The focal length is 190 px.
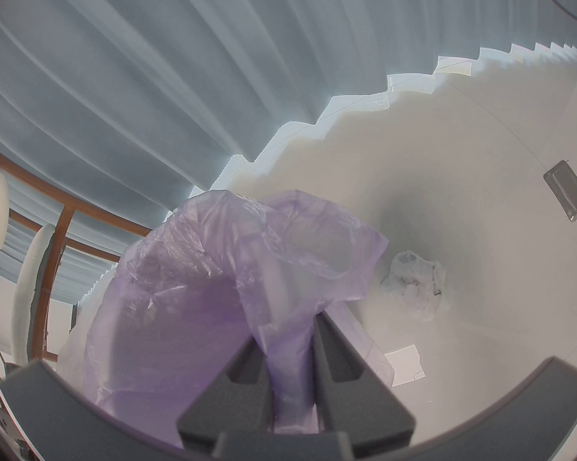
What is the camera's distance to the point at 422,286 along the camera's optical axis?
0.203m

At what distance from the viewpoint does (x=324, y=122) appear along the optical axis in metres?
0.465

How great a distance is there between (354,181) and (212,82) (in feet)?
1.326

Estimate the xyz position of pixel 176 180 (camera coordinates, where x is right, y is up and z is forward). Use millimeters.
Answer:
(-405, 175, 600)

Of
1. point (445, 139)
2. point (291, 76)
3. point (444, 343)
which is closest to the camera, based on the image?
point (444, 343)

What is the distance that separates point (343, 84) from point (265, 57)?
9.13 inches

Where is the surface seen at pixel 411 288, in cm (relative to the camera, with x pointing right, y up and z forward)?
(17.0, -8.3, 22.3)

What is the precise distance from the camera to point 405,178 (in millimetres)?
322

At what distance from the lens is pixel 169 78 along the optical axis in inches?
11.11

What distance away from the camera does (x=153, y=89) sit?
0.338m

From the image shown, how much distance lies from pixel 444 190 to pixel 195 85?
55.7 centimetres

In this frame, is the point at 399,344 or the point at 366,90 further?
the point at 366,90

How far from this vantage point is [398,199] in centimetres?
32.0

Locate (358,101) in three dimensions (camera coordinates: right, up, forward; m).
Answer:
(0.193, 0.358, 0.425)

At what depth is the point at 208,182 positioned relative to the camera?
0.586m

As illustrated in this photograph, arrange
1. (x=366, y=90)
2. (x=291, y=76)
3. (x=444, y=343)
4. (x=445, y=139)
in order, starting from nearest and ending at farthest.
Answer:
(x=444, y=343), (x=445, y=139), (x=291, y=76), (x=366, y=90)

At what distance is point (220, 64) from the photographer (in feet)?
1.077

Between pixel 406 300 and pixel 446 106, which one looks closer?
pixel 406 300

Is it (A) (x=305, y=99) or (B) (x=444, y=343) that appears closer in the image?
(B) (x=444, y=343)

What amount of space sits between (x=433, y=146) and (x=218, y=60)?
52.7cm

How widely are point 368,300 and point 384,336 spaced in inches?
2.51

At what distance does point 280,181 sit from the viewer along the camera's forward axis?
0.475 metres

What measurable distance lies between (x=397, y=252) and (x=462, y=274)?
0.374 feet
